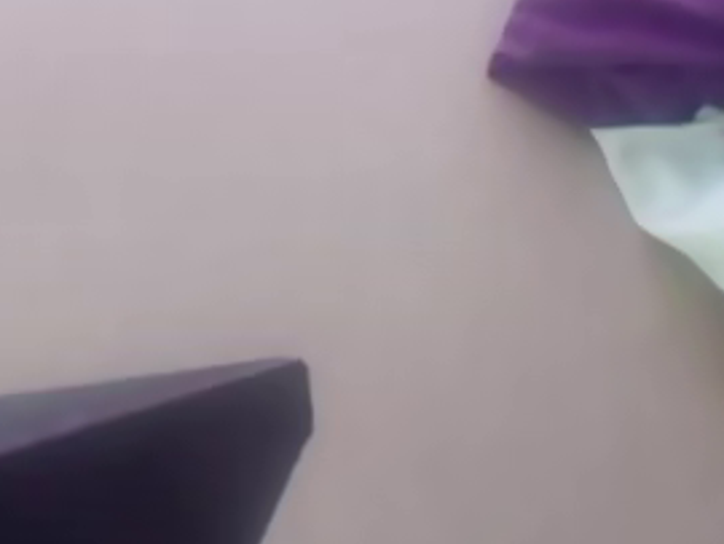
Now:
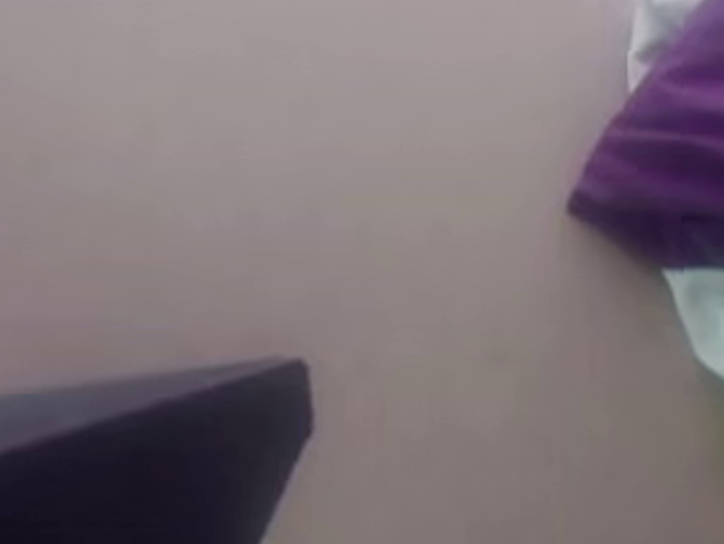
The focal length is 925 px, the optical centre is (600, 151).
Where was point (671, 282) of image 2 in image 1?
[602, 143]
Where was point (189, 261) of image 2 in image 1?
[87, 157]
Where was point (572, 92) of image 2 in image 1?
out of view
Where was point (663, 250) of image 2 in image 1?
[592, 107]
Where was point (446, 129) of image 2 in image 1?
[356, 3]
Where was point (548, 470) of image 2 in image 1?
[481, 352]
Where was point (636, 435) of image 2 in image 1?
[576, 309]
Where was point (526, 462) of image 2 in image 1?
[457, 345]
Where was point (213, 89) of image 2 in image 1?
out of view
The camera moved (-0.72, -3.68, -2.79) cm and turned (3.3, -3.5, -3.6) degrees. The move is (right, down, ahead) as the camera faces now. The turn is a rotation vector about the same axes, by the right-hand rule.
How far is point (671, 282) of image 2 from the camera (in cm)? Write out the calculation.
Match in image 1: (602, 143)
Lens distortion: small
With the camera's turn undone = (602, 143) rotated by (-3.3, 3.5, 3.6) degrees = (657, 198)
Parallax in y = 198 − 282 = -84 px
Pixels from centre = 198 − 151 = 47 px
Depth = (focal length × move down − pixels from centre × move ahead) / parallax = (925 × (-3.68) − 47 × (-2.79)) / (-84) = (-3404 − (-131.13)) / (-84) = -3272.87 / (-84) = 39.0 cm
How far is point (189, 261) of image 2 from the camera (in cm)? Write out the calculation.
Match in image 1: (87, 157)
Lens distortion: too large to triangulate
Depth ≈ 35.8 cm
